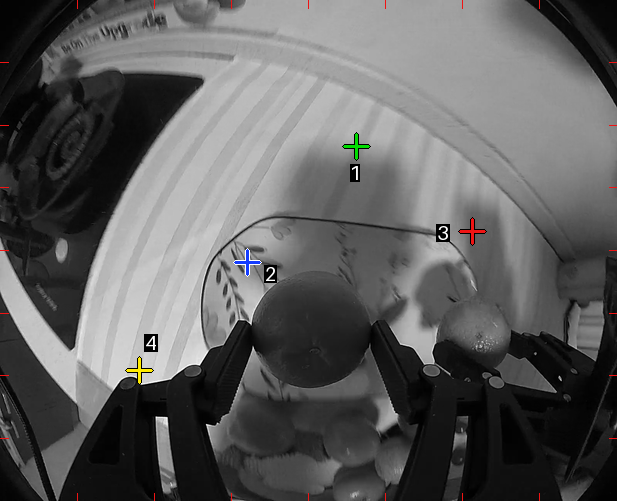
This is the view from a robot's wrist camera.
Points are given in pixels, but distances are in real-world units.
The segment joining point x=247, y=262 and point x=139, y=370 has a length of 17 cm.
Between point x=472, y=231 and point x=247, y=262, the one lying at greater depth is point x=472, y=231.
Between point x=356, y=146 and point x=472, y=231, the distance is 18 cm.
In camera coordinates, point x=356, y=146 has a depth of 24 cm.
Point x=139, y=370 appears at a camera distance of 18 cm.
